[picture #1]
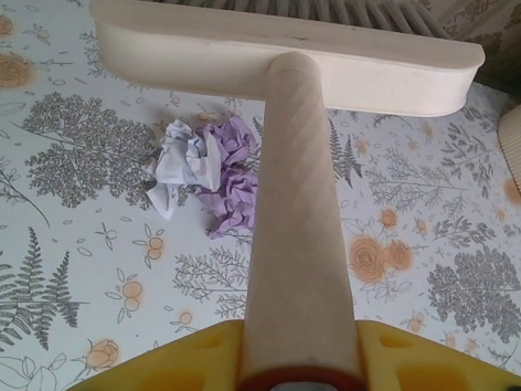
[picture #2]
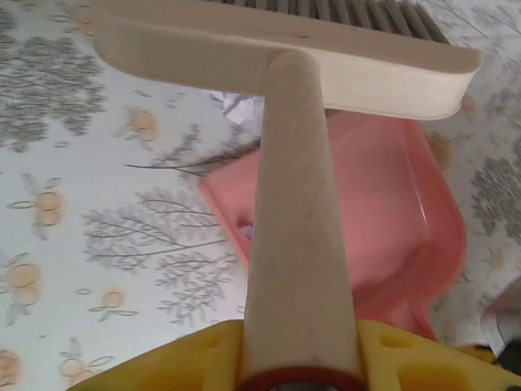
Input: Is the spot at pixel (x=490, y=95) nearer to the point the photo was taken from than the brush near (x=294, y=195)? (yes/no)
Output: no
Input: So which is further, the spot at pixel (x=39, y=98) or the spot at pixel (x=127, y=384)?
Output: the spot at pixel (x=39, y=98)
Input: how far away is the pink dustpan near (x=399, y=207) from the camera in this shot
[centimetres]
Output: approximately 28.3 centimeters
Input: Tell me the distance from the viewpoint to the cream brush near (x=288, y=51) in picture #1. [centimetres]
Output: approximately 15.1 centimeters
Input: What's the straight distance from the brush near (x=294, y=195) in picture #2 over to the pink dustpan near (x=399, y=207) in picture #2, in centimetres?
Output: approximately 20.2 centimeters
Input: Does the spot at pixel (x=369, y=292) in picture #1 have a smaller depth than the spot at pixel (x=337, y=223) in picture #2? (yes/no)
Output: no
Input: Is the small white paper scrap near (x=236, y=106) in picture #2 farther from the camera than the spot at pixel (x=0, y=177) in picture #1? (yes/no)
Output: no
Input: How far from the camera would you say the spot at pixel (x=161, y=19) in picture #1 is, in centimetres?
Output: approximately 15.4 centimeters
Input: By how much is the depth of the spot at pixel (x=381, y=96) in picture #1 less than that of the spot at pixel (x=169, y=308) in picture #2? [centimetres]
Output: 7.3 centimeters
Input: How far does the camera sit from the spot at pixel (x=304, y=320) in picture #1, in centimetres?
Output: approximately 7.9 centimeters
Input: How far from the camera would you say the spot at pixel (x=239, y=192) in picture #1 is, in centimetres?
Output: approximately 34.4 centimeters
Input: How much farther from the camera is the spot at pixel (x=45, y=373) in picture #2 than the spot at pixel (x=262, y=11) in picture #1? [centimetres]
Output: 4.7 centimeters
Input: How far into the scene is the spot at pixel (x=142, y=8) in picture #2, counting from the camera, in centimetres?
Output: approximately 14.9 centimeters
